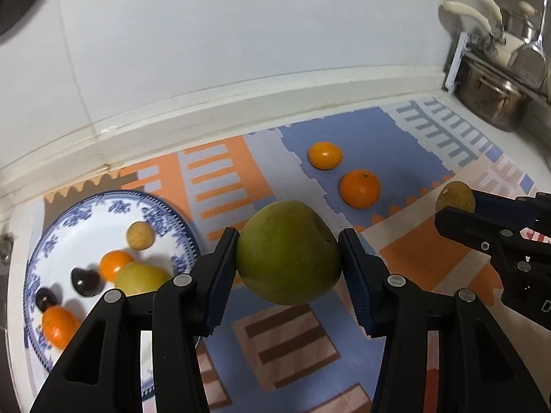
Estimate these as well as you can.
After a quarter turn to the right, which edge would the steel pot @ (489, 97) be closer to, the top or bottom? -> Bottom
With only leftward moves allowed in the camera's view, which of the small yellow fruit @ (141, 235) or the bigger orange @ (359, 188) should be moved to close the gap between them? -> The bigger orange
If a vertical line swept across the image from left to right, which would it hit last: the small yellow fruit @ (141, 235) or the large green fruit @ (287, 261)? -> The large green fruit
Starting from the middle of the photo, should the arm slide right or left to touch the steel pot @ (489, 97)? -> Right
